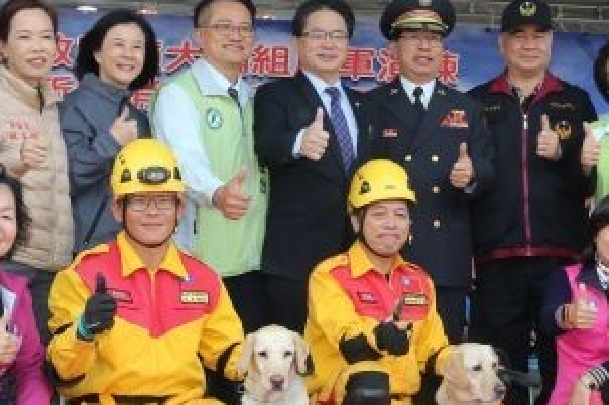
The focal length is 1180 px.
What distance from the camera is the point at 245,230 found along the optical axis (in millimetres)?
5324

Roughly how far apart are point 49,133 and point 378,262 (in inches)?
56.8

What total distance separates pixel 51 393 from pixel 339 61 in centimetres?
207

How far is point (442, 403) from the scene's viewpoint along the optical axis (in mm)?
4929

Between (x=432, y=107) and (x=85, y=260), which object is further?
(x=432, y=107)

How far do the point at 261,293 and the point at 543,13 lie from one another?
1890 mm

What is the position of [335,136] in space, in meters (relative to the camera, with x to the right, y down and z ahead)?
(0.14, -0.31, 5.42)

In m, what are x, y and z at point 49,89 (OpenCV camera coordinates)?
(-1.05, -0.47, 4.96)

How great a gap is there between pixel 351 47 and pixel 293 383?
170 inches

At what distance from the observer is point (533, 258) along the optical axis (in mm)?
5496

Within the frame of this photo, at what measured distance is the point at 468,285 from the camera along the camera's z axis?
5.41m

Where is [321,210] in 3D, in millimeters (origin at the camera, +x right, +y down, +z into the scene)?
(79, 37, 5345)

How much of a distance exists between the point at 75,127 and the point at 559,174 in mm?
2243

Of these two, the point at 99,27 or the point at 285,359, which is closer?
the point at 285,359

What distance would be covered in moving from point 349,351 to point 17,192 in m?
1.41

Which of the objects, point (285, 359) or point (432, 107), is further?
point (432, 107)

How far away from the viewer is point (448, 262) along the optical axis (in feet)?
17.4

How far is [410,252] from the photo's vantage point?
5296 millimetres

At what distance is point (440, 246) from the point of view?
5314mm

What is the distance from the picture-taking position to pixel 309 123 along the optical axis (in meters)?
5.35

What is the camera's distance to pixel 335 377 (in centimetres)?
480
